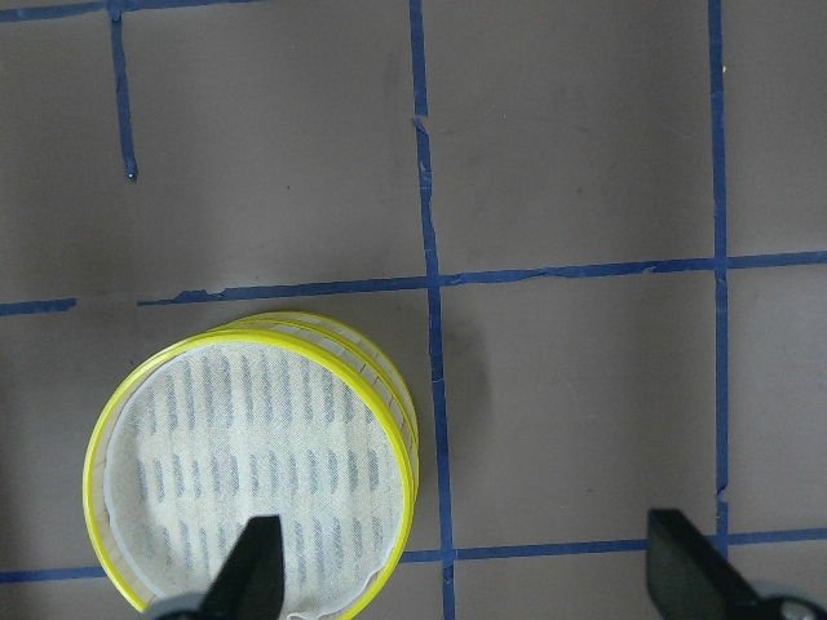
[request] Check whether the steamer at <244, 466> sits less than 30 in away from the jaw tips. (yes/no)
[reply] yes
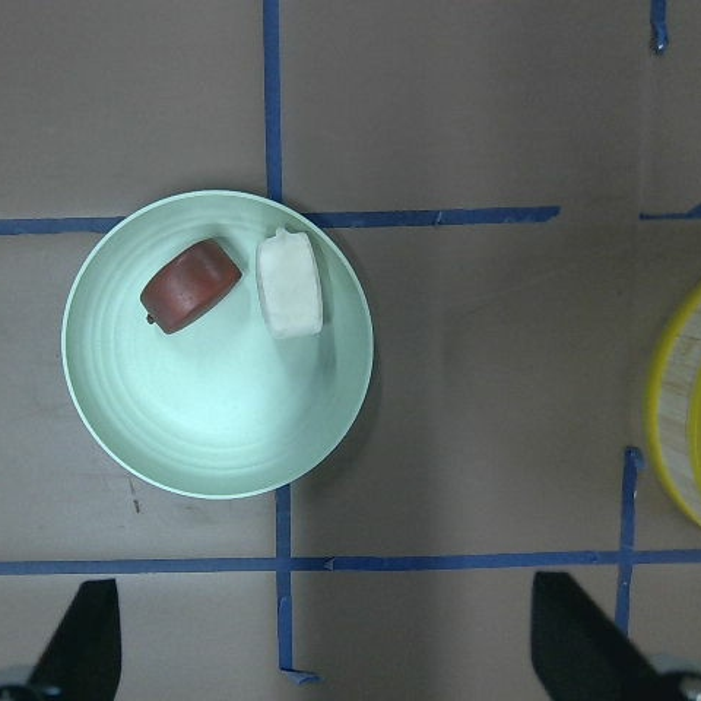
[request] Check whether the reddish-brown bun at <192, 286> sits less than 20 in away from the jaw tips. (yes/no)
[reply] yes
